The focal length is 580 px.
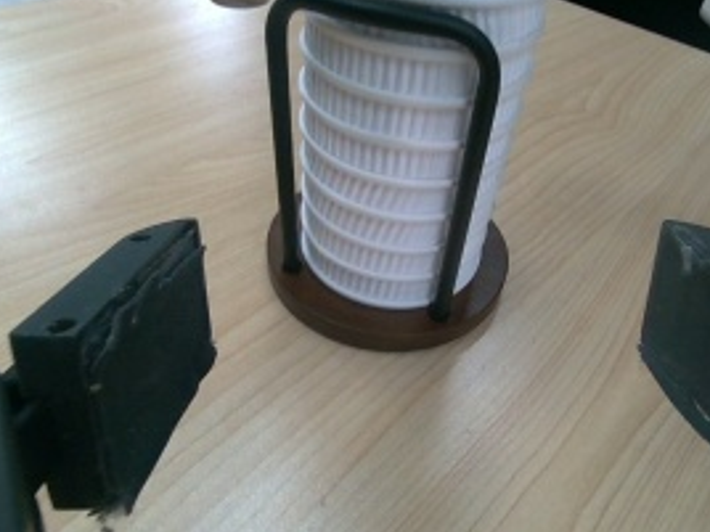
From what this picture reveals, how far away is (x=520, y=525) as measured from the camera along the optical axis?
182 millimetres

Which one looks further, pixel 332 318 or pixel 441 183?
pixel 332 318

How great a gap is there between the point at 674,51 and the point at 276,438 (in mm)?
468

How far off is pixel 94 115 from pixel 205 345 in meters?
0.28

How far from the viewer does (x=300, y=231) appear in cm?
25.0

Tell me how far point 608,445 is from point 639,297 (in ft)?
0.28

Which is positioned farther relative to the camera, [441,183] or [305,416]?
[305,416]

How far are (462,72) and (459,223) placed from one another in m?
0.05

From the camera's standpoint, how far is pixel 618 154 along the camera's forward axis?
344 mm

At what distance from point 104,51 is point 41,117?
0.09 m

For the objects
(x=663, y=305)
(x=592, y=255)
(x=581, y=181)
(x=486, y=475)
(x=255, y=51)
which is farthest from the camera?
(x=255, y=51)

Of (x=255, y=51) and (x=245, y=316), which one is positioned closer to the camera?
(x=245, y=316)

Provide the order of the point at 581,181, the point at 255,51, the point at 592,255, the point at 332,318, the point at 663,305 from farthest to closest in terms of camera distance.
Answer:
the point at 255,51 > the point at 581,181 > the point at 592,255 > the point at 332,318 > the point at 663,305

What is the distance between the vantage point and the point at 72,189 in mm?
292

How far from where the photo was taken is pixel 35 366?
0.07 m

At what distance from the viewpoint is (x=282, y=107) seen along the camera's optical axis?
18.9 centimetres

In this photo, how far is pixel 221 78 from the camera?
381 mm

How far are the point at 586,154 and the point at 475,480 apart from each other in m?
0.23

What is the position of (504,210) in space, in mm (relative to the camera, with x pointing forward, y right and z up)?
(297, 79, 29)

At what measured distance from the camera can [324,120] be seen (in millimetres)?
185

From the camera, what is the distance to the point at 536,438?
0.670ft

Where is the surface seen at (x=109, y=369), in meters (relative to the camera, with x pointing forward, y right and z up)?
(0.075, -0.031, -0.013)

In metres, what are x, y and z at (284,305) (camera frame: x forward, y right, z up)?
(0.242, -0.029, -0.016)
